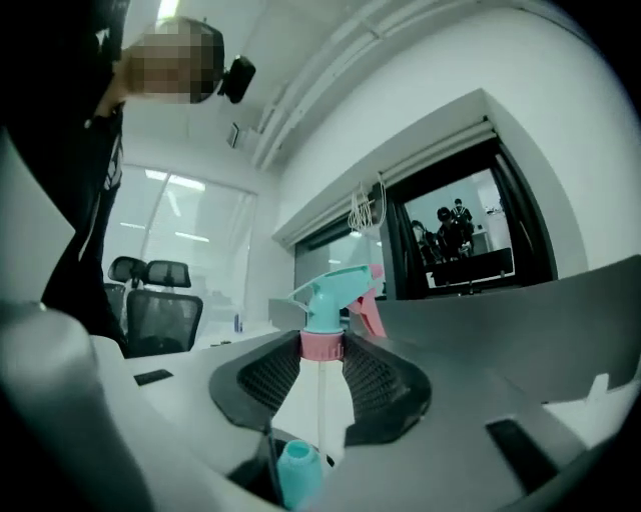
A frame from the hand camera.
I need to know: is the surface at (371,188) over 200 centimetres from the camera?
Options: Yes | No
No
depth of the surface at (295,267)
Options: 93 centimetres | 200 centimetres | 43 centimetres | 20 centimetres
200 centimetres
Which of the surface at (412,239) and the surface at (204,196) is at the front, depth-wise?
Options: the surface at (204,196) | the surface at (412,239)
the surface at (412,239)
Depth-wise, the surface at (307,175) or the surface at (239,245): which comes first?
Options: the surface at (307,175) | the surface at (239,245)
the surface at (307,175)
Estimate depth: the surface at (223,228).
Options: 159 centimetres | 86 centimetres | 25 centimetres | 46 centimetres
159 centimetres
